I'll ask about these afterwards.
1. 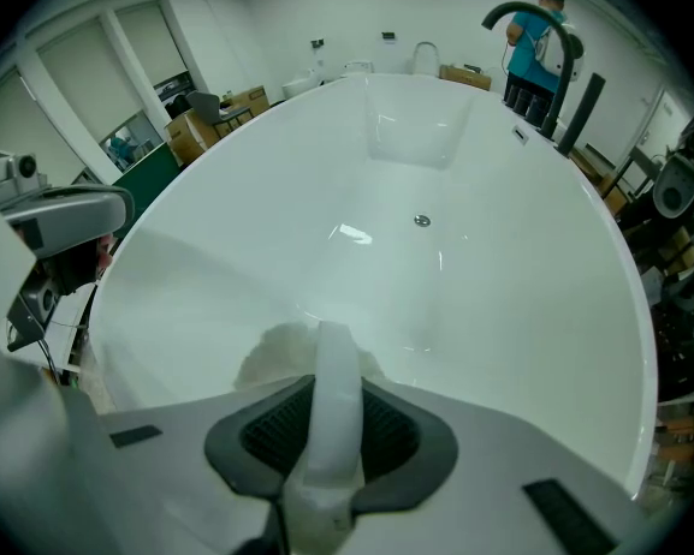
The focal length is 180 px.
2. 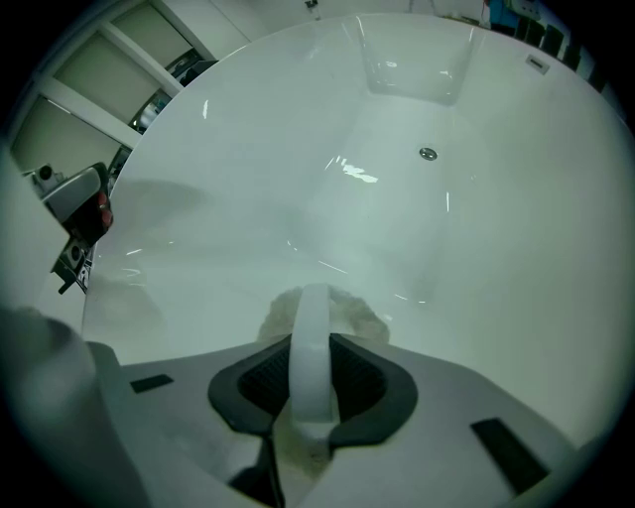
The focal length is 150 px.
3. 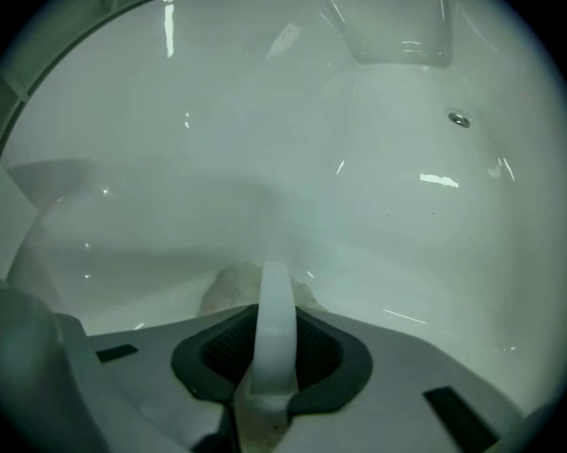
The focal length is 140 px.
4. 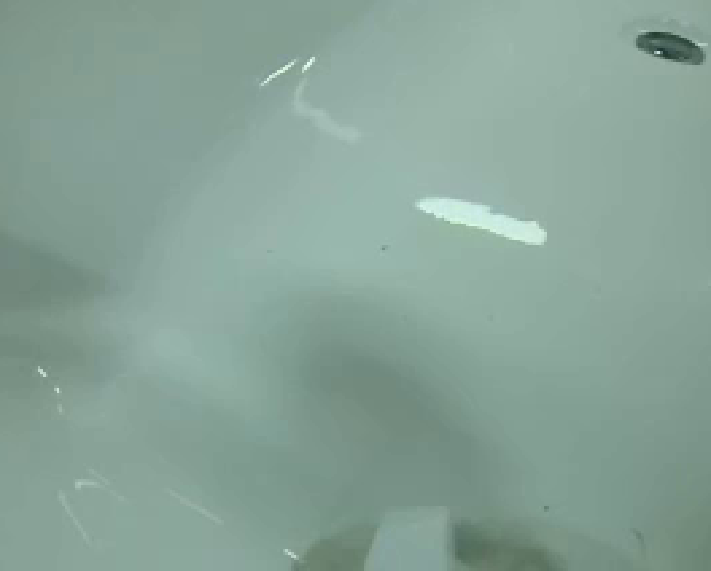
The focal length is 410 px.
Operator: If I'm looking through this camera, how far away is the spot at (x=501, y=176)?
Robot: 27.9cm.
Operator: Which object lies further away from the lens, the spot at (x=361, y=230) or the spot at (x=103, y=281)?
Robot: The spot at (x=103, y=281).
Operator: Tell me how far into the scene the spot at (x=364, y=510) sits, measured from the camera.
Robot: 18.0cm.
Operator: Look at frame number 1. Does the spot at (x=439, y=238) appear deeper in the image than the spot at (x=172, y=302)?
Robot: Yes.
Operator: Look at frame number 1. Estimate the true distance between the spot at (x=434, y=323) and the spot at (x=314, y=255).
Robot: 45.9cm.
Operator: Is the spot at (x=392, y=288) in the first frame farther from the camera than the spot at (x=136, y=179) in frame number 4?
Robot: Yes.
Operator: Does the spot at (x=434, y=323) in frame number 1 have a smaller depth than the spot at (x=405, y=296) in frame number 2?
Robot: No.
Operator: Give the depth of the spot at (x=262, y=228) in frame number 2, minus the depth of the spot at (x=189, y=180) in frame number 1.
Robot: 21.2cm.
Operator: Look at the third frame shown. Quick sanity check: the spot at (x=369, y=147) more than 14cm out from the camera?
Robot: Yes.
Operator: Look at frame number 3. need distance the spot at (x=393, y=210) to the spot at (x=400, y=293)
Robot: 14.4cm.
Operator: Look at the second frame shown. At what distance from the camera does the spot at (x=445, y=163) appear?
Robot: 36.7cm.
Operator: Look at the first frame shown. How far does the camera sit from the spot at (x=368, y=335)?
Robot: 50.6cm.
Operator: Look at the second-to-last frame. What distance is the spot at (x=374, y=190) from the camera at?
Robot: 25.7cm.
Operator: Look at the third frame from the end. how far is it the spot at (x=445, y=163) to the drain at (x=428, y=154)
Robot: 7.0cm.
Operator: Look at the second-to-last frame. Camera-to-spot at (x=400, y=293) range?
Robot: 18.0cm.
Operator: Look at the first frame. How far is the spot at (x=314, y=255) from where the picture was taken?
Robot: 64.8cm.
